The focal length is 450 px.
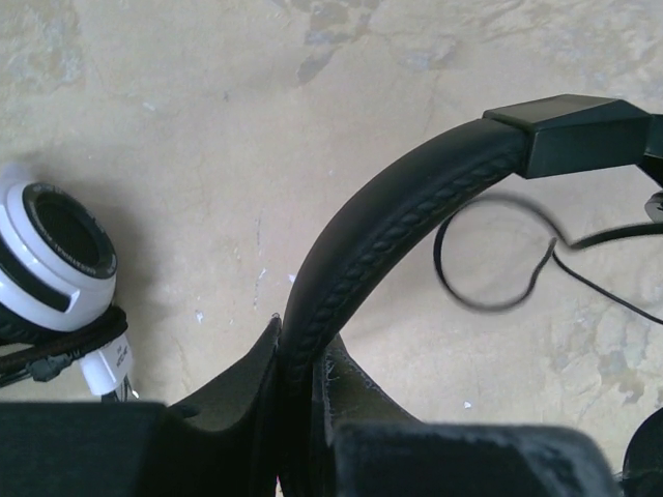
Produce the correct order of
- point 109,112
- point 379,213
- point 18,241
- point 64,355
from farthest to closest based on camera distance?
1. point 109,112
2. point 64,355
3. point 18,241
4. point 379,213

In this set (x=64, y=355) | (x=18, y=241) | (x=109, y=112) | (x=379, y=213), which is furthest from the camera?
(x=109, y=112)

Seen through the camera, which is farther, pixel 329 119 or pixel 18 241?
pixel 329 119

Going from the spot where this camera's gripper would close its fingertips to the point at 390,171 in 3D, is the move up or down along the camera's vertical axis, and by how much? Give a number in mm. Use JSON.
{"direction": "up", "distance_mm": 44}

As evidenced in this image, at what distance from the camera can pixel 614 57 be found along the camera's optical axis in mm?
343

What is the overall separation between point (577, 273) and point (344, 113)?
219 mm

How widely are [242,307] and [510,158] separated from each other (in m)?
0.262

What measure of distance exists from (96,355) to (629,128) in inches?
10.64

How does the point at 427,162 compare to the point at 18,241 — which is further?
the point at 18,241

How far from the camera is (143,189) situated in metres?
0.311

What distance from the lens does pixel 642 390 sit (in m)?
0.354

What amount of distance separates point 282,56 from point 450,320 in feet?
0.753

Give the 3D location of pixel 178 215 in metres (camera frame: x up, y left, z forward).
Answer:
(0.023, 0.108, 0.314)

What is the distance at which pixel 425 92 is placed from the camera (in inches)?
12.95

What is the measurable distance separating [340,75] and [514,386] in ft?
0.886

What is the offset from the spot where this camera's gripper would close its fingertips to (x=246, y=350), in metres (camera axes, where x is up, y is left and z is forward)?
(-0.048, 0.054, 0.174)

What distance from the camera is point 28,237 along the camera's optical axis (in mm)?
220

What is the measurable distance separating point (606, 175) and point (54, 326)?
391 millimetres

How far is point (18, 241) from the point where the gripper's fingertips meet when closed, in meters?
0.165

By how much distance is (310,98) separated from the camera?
0.321 m

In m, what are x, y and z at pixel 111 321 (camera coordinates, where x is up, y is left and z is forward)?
(-0.044, 0.133, 0.268)

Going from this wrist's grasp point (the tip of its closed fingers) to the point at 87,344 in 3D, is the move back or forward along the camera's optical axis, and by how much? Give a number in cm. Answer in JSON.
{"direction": "forward", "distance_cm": 9.9}

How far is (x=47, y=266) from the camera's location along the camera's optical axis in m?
0.223

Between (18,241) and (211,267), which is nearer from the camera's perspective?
(18,241)

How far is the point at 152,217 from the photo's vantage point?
0.312 metres

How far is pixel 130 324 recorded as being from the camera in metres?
0.313

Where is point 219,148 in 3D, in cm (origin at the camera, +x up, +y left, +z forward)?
(7.1, 8.0, 31.5)
